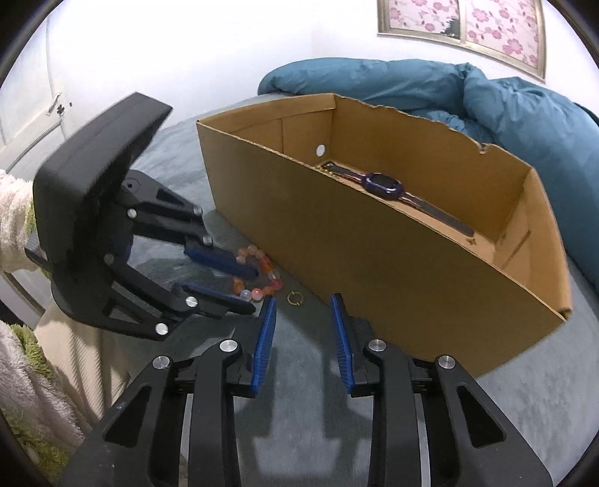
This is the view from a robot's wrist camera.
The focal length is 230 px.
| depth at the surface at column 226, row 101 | 132.9 centimeters |
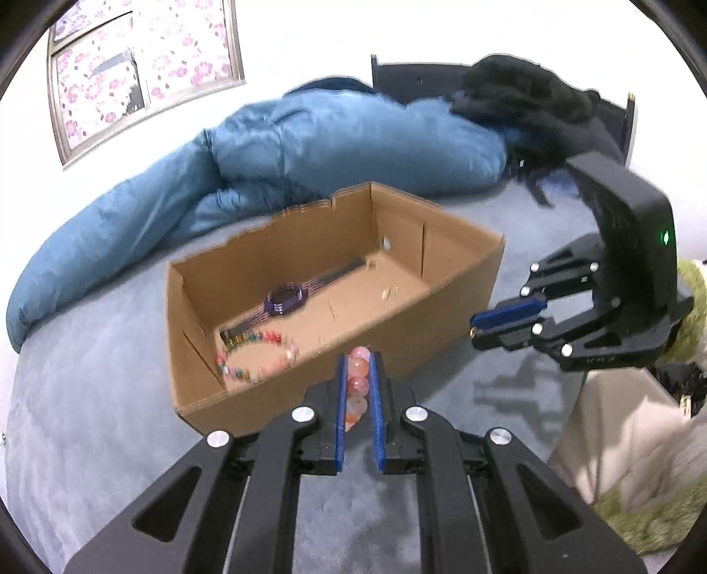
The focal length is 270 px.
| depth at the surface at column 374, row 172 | 49.4 centimeters |
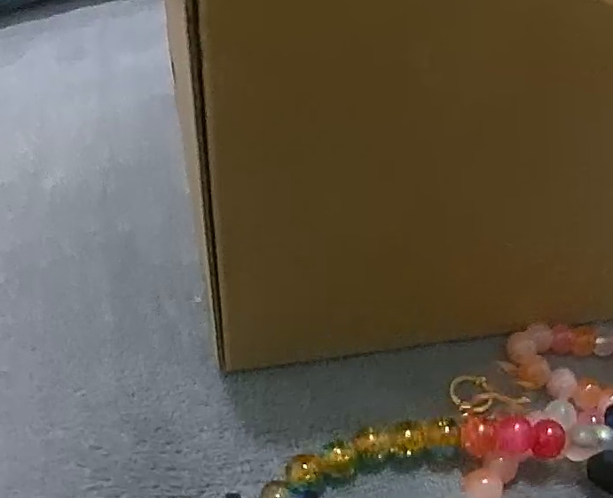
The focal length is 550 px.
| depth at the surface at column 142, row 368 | 14.9 centimeters |
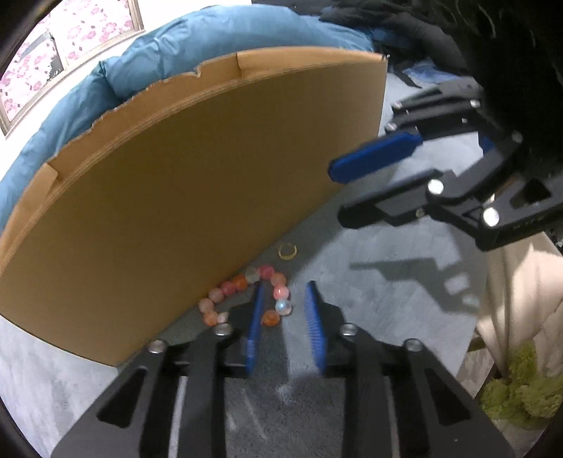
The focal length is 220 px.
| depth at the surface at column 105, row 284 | 7.1 centimeters |
